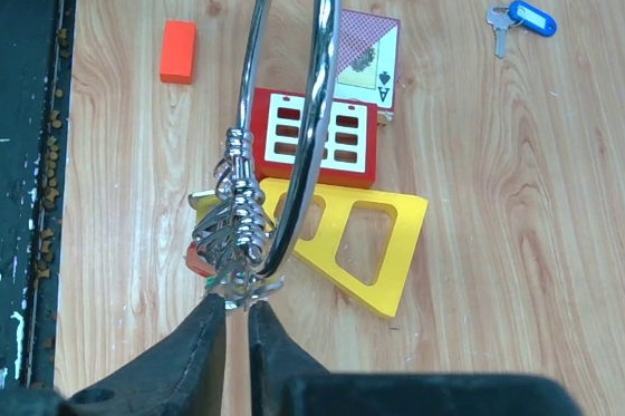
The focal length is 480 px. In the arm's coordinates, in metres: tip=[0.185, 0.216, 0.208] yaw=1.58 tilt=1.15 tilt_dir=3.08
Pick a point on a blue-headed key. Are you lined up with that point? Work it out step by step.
Blue-headed key: pixel (529, 17)
Going straight down, the gripper lands at: (212, 349)
Gap right in the picture ≈ 0.278 m
Gap up in the picture ≈ 0.290 m
Picture right, in the arm's axes = (cos(yaw), sin(yaw)) = (cos(1.58), sin(1.58)) = (-0.009, 1.000)
Picture up, in the arm's axes = (-sin(yaw), cos(yaw)) = (-1.000, -0.009)
Move = gap right × picture right + gap up × picture up = 0.278 × (-0.009, 1.000) + 0.290 × (-1.000, -0.009) = (-0.293, 0.275) m
Goal = tip + move = (0.185, 0.216) + (-0.293, 0.275) = (-0.108, 0.491) m
Distance to move = √((-0.293)² + 0.275²) = 0.402 m
Lined up (within 0.02 m)? 0.402 ≥ 0.02, so no
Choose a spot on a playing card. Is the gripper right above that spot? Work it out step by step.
Playing card: pixel (369, 50)
Going straight down, the gripper lands at: (212, 349)
Gap right in the picture ≈ 0.121 m
Gap up in the picture ≈ 0.235 m
Picture right, in the arm's axes = (cos(yaw), sin(yaw)) = (cos(1.58), sin(1.58)) = (-0.009, 1.000)
Picture up, in the arm's axes = (-sin(yaw), cos(yaw)) = (-1.000, -0.009)
Move = gap right × picture right + gap up × picture up = 0.121 × (-0.009, 1.000) + 0.235 × (-1.000, -0.009) = (-0.236, 0.119) m
Goal = tip + move = (0.185, 0.216) + (-0.236, 0.119) = (-0.051, 0.335) m
Distance to move = √((-0.236)² + 0.119²) = 0.264 m
Lined up (within 0.02 m)? 0.264 ≥ 0.02, so no
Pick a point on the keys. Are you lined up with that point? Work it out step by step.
Keys: pixel (500, 20)
Going straight down, the gripper lands at: (212, 349)
Gap right in the picture ≈ 0.253 m
Gap up in the picture ≈ 0.290 m
Picture right, in the arm's axes = (cos(yaw), sin(yaw)) = (cos(1.58), sin(1.58)) = (-0.009, 1.000)
Picture up, in the arm's axes = (-sin(yaw), cos(yaw)) = (-1.000, -0.009)
Move = gap right × picture right + gap up × picture up = 0.253 × (-0.009, 1.000) + 0.290 × (-1.000, -0.009) = (-0.292, 0.250) m
Goal = tip + move = (0.185, 0.216) + (-0.292, 0.250) = (-0.107, 0.466) m
Distance to move = √((-0.292)² + 0.250²) = 0.384 m
Lined up (within 0.02 m)? 0.384 ≥ 0.02, so no
